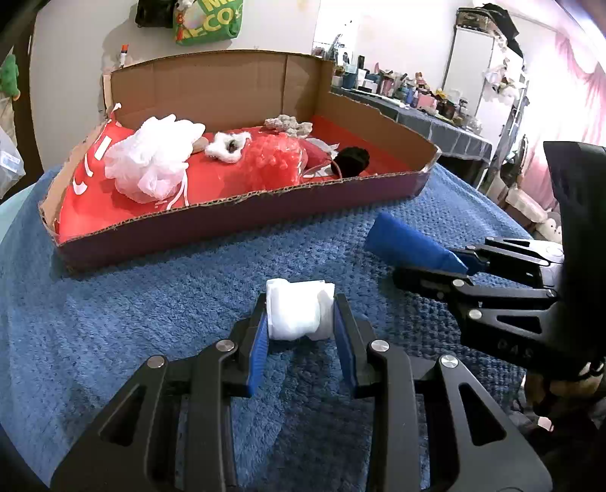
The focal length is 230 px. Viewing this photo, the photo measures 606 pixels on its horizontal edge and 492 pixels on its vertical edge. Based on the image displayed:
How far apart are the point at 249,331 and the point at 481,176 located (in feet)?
6.80

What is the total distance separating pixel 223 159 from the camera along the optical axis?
242 mm

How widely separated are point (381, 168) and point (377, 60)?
1.52 metres

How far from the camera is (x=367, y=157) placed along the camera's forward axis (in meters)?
0.24

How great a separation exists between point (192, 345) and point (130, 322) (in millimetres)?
44

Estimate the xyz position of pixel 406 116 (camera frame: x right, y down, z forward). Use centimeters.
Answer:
(44.4, -52.2, 80.3)

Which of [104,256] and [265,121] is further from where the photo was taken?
[265,121]

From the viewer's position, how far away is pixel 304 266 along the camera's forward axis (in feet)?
0.53

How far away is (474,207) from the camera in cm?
27.6

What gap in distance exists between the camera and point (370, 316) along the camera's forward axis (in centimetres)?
13.6

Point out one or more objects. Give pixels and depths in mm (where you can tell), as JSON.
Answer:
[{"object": "shallow cardboard box", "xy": [242, 218], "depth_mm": 156}, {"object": "cluttered table", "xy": [436, 114], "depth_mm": 1169}, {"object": "folded white cloth", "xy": [299, 312], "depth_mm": 112}, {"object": "blue cloth", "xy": [409, 242], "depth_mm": 148}, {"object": "red mesh puff", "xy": [273, 159]}, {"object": "black puff", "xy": [354, 159], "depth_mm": 235}]

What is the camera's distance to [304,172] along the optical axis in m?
0.25

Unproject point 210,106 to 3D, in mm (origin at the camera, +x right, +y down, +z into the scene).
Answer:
(-142, -211, 303)

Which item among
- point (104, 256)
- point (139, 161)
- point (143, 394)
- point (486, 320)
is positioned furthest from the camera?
point (139, 161)

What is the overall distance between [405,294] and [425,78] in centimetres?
208.8

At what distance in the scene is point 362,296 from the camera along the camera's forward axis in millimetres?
147

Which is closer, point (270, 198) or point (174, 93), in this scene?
point (270, 198)

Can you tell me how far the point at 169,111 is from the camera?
0.27 m
